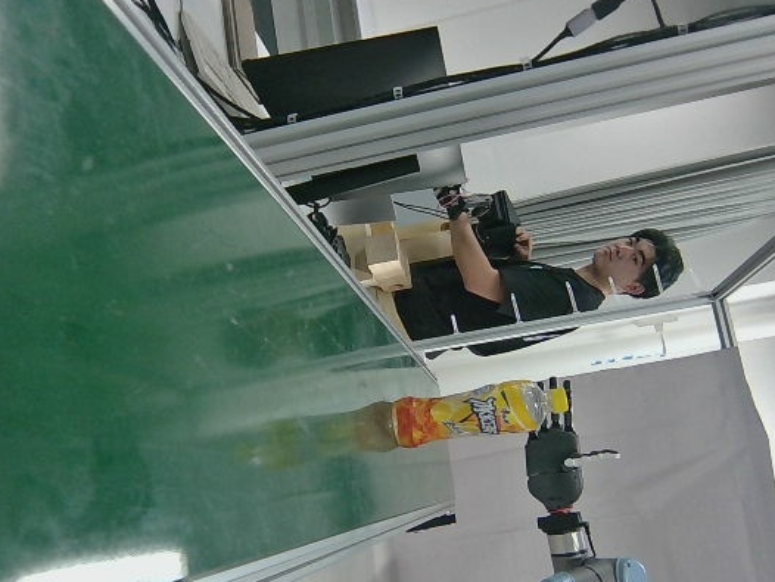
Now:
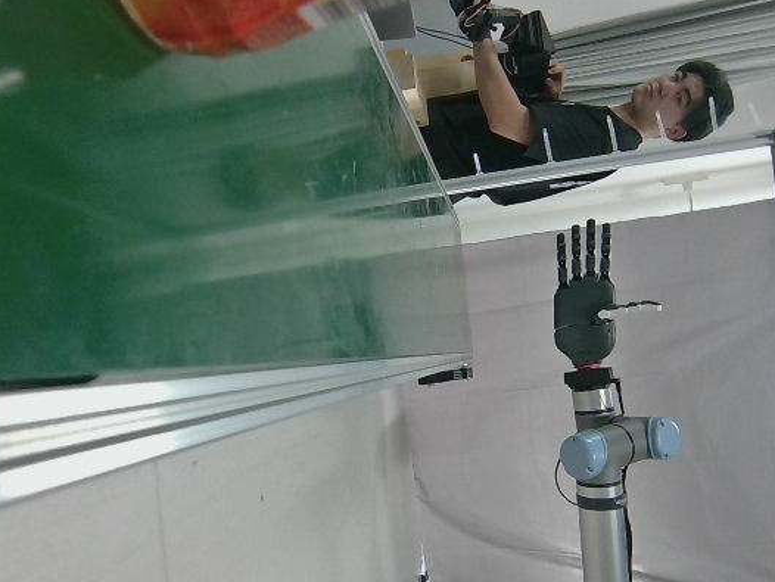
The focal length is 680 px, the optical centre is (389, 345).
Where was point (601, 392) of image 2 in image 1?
[573, 535]
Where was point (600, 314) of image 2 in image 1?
[566, 462]
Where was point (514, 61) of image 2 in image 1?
[485, 231]
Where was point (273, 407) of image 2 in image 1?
out of view
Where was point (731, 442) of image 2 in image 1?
[706, 579]
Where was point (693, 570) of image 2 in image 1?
out of view
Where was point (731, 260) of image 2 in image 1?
[688, 406]
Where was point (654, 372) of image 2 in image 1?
[628, 512]
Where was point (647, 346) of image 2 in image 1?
[619, 488]
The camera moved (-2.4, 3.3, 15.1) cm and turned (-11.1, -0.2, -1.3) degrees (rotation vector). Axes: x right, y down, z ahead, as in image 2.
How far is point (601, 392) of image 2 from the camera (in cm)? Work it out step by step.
Same point in image 1: (573, 535)
Lens distortion: small
Without the rotation = (573, 535) rotated by (11.1, 0.2, 1.3) degrees = (566, 403)
Disparity in x = 566 - 601 = -35 px
Pixels from centre = 566 - 389 = 177 px
Depth = (focal length * move right - pixels from centre * move ahead) / disparity = (680 * (-2.4) - 177 * 15.1) / (-35) = (-1632 - 2672.7) / (-35) = -4304.7 / (-35) = 123.0 cm
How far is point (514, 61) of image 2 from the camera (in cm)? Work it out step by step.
Same point in image 1: (485, 231)
Lens distortion: small
Without the rotation = (485, 231) rotated by (11.1, 0.2, 1.3) degrees = (497, 92)
Disparity in y = 92 - 61 = 31 px
Pixels from centre = 92 - 345 = -253 px
Depth = (focal length * move down - pixels from centre * move ahead) / disparity = (680 * 3.3 - (-253) * 15.1) / 31 = (2244 - (-3820.3)) / 31 = 6064.3 / 31 = 195.6 cm
